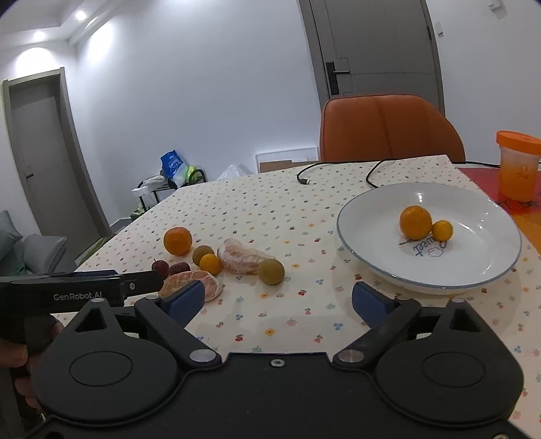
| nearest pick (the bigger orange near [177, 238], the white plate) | white plate |
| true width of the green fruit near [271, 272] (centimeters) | 2.7 |
